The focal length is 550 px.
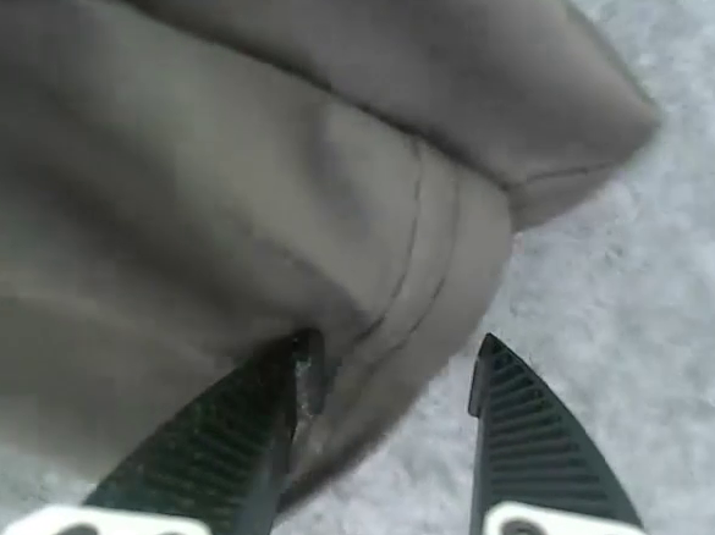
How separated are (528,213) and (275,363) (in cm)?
6.8

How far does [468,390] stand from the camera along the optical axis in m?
0.152

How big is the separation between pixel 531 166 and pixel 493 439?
0.062 meters

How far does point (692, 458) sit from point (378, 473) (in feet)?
0.304

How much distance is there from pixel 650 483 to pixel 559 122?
115 mm

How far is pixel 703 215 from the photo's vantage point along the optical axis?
136 millimetres

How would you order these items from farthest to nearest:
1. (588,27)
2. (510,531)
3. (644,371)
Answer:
(644,371), (588,27), (510,531)

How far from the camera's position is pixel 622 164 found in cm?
13.0

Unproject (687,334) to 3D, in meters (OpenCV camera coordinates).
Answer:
(0.089, 0.018, 0.148)

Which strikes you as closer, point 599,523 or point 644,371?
point 599,523

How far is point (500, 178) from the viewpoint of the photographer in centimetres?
12.7

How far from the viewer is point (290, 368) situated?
0.390ft

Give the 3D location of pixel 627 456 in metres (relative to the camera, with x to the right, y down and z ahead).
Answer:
(0.079, 0.055, 0.162)

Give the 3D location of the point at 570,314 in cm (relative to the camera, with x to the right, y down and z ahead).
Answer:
(5.6, 1.2, 14.5)

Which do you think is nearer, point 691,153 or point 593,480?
point 593,480

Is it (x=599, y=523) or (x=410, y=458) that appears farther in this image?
(x=410, y=458)

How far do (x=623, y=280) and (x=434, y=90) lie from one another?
0.071 meters

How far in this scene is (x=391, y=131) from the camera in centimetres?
12.2

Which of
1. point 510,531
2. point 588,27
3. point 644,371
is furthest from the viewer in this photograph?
point 644,371

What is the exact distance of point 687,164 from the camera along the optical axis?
13.2 centimetres

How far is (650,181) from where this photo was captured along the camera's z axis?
13.3cm

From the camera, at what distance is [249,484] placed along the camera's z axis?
8.6 cm

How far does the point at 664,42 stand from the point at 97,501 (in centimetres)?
14.1
